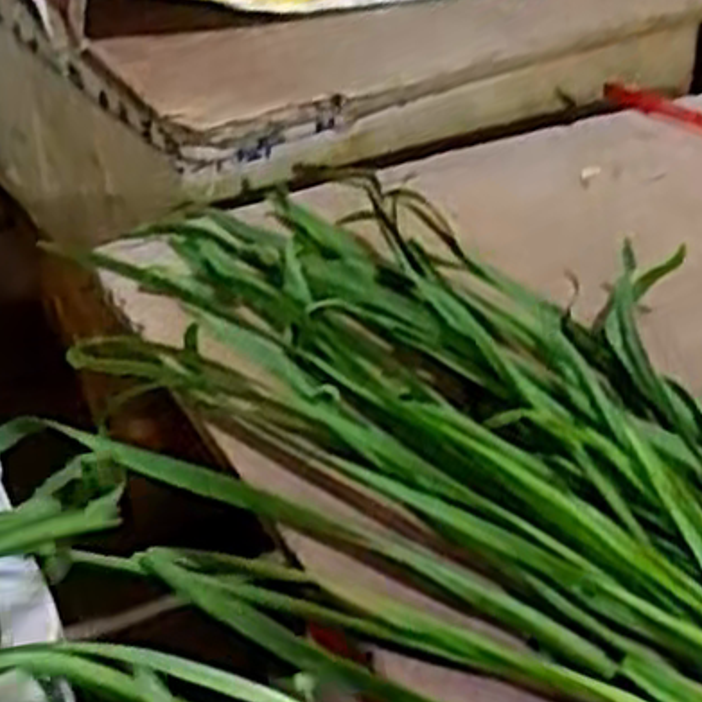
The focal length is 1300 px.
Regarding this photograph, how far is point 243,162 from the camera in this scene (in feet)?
2.847

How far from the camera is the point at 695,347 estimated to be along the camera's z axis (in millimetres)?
661

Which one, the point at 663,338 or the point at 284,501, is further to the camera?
the point at 663,338

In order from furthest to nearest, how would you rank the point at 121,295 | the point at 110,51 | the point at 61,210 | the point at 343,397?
the point at 61,210
the point at 110,51
the point at 121,295
the point at 343,397

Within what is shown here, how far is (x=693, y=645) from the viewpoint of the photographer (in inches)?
19.43

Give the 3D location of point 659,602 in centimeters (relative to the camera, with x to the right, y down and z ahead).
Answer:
(11.6, 9.5, 50.5)

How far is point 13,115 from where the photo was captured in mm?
1128

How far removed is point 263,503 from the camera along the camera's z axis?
1.870 feet

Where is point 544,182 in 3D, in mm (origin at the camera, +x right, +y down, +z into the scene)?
(122, -107, 834)

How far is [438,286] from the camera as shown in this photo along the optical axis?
0.693 metres

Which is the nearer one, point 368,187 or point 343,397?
point 343,397

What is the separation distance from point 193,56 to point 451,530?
470 millimetres

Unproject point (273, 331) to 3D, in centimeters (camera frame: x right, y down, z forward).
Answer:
(-4.0, -1.0, 67.2)

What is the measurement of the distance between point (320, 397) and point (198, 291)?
139 mm

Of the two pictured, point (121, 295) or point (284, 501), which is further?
point (121, 295)

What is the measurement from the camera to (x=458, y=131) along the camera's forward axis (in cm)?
98.0

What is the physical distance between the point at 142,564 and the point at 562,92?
622 mm

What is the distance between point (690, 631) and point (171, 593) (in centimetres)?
20.1

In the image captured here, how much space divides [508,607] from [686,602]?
0.067m

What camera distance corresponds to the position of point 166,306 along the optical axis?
711 mm

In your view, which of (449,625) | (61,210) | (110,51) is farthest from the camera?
(61,210)

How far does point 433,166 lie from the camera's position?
846 millimetres

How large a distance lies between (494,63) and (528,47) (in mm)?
28
